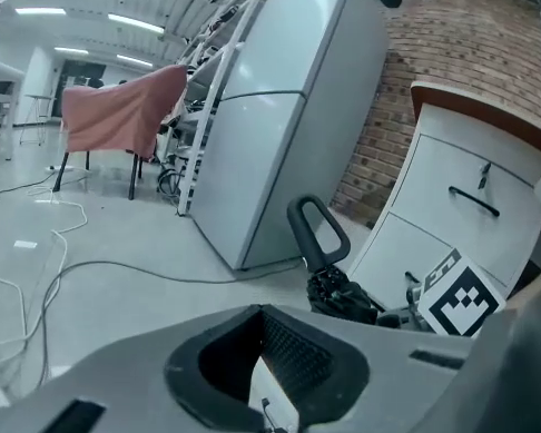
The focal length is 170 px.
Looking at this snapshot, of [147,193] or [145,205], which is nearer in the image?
[145,205]

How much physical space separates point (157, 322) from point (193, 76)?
5.665 ft

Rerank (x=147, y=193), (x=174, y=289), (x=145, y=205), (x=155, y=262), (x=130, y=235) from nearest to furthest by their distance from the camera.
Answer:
(x=174, y=289), (x=155, y=262), (x=130, y=235), (x=145, y=205), (x=147, y=193)

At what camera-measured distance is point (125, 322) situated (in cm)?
28.9

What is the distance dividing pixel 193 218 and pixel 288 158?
710mm

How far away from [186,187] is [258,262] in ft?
1.957

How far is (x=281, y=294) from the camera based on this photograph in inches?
25.69

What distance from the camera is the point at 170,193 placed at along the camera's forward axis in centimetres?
102.3

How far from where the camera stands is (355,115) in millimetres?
691

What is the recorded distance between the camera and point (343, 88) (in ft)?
1.802

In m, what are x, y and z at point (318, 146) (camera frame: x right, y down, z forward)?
(0.186, -0.267, 0.610)

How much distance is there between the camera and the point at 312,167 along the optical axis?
0.643 m

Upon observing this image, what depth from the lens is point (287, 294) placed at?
669 millimetres

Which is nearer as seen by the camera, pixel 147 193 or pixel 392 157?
pixel 392 157

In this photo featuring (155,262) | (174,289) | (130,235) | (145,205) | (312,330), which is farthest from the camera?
(145,205)

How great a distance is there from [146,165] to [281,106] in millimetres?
2057

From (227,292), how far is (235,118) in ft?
2.243

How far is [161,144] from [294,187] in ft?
7.103

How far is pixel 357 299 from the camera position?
0.179 meters

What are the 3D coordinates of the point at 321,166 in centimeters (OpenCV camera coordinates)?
(21.3, -21.0, 68.3)

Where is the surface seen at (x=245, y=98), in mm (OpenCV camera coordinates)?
(-92, -474, 593)

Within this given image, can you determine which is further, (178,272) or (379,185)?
(379,185)

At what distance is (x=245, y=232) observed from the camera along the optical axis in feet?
1.863
